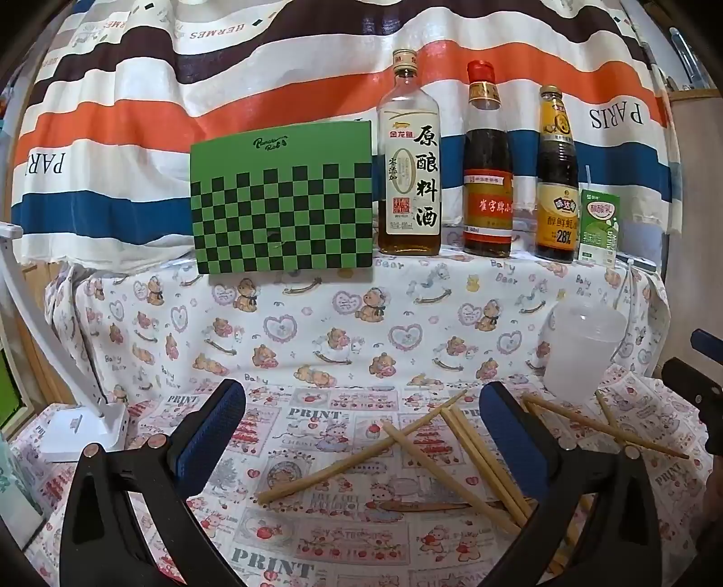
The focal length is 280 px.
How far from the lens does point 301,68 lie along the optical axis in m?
0.239

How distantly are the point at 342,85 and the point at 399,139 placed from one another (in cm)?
14.0

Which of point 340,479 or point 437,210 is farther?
point 437,210

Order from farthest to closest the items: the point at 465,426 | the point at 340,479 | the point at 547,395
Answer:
the point at 547,395
the point at 465,426
the point at 340,479

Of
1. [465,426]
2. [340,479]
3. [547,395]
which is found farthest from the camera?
[547,395]

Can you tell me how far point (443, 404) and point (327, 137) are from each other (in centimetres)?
28.1

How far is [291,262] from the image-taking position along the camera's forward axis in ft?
0.792

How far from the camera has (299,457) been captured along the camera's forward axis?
0.205 meters

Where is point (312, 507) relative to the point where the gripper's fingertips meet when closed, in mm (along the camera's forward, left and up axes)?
(25, 34, -112)

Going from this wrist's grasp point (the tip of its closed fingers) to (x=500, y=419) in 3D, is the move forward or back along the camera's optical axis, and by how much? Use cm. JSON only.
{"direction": "back", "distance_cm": 4.5}

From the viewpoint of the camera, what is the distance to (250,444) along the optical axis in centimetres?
21.3

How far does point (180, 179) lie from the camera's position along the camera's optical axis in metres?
0.266

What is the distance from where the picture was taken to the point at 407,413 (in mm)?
262

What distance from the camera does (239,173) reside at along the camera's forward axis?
210mm

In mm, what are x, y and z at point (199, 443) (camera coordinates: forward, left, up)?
(64, 47, -42)

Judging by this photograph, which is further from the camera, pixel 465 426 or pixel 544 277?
pixel 544 277

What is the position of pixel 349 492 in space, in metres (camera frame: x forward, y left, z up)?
(0.171, 0.008, -0.142)

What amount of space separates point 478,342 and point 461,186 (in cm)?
18.5

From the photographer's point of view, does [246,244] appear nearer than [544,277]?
Yes

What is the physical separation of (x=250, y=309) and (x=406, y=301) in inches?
6.39

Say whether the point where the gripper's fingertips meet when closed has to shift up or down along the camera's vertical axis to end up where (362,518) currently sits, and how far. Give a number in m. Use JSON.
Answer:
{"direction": "down", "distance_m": 0.114}

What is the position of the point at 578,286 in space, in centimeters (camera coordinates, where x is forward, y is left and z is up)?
(27.0, -27.6, 1.9)

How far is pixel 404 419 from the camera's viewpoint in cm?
25.3

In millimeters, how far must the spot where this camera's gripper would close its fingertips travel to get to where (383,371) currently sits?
180

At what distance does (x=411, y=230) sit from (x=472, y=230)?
78mm

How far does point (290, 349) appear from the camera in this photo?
290 millimetres

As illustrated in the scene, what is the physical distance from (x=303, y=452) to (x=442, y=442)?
0.123 metres
